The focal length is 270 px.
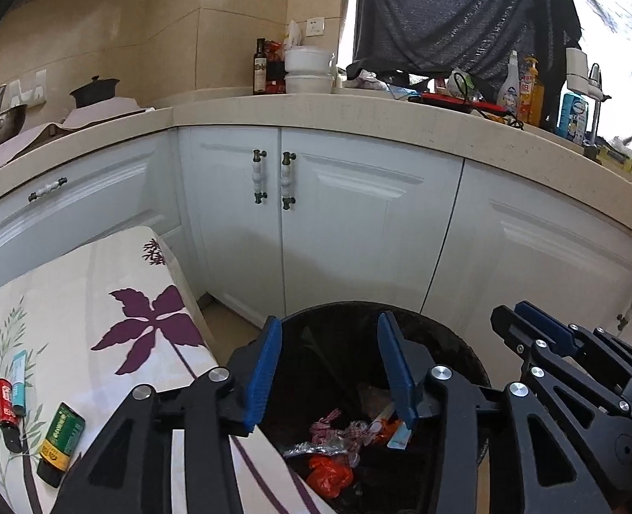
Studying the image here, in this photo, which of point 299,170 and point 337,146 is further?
point 299,170

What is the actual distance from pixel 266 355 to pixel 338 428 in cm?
29.7

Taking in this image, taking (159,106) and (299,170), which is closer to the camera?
(299,170)

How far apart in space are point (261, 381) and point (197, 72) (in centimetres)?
94.3

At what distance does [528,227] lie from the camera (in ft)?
1.02

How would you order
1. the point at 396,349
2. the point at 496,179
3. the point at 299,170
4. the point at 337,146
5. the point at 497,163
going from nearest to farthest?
the point at 396,349 → the point at 497,163 → the point at 496,179 → the point at 337,146 → the point at 299,170

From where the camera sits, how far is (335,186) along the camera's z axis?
0.47 metres

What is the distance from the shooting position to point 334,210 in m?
0.50

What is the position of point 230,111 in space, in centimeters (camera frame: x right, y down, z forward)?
(-18.5, -30.9, 49.7)

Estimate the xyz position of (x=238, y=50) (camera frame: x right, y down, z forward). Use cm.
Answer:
(-29.1, -73.9, 73.5)

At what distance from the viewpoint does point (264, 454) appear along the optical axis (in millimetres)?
127

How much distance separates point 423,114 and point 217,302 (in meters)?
0.98

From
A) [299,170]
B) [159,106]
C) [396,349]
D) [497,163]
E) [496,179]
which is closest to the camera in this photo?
[396,349]

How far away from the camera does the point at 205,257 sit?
863 mm

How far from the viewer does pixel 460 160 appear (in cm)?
33.5

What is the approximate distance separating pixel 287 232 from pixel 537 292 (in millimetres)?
513

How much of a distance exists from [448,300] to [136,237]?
0.53m

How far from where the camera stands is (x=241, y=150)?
55.2cm

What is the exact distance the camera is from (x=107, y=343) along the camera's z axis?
0.18 meters

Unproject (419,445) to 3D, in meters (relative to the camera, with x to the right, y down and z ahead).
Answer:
(0.130, 0.246, 0.269)

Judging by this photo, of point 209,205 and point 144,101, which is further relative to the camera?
point 144,101

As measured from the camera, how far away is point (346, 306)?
34.2cm

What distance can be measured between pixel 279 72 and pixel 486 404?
3.421 feet
